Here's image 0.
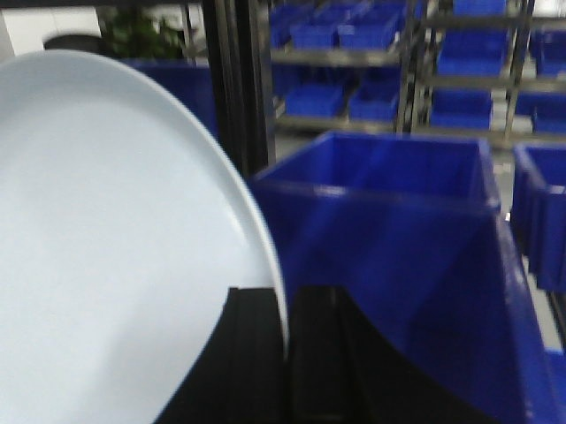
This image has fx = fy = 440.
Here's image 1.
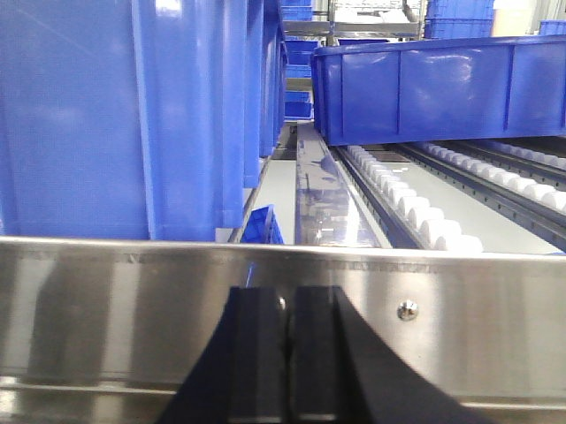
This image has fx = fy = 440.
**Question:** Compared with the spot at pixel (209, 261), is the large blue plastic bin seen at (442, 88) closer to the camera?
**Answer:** no

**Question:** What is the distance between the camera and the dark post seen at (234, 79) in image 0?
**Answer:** Depth: 80.0 cm.

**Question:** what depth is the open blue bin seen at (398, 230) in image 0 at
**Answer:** 52.3 cm.

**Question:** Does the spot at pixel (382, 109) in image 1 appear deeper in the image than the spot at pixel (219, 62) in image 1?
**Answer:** yes

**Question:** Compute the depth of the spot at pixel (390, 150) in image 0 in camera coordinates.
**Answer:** 91.3 cm.

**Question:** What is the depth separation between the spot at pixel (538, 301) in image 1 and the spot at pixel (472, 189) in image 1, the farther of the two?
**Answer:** About 37.9 cm.

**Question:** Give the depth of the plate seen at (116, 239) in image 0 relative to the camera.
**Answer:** Its depth is about 16.2 cm.

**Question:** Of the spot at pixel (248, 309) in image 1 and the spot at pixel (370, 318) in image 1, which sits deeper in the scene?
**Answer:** The spot at pixel (370, 318) in image 1 is further away.

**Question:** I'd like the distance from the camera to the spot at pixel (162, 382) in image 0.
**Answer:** The depth is 15.6 cm.

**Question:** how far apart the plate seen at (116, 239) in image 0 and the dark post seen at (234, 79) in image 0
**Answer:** It comes to 68.0 cm.

